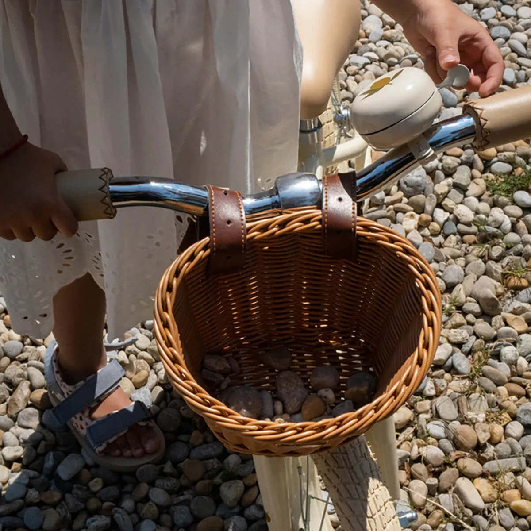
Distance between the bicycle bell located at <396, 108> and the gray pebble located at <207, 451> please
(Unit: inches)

approx 22.8 inches

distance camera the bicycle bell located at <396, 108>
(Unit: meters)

About 0.757 meters.

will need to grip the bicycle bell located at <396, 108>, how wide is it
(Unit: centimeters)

The bicycle bell located at <396, 108>: about 5.5 centimeters.

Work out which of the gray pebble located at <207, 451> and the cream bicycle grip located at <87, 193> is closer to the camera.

the cream bicycle grip

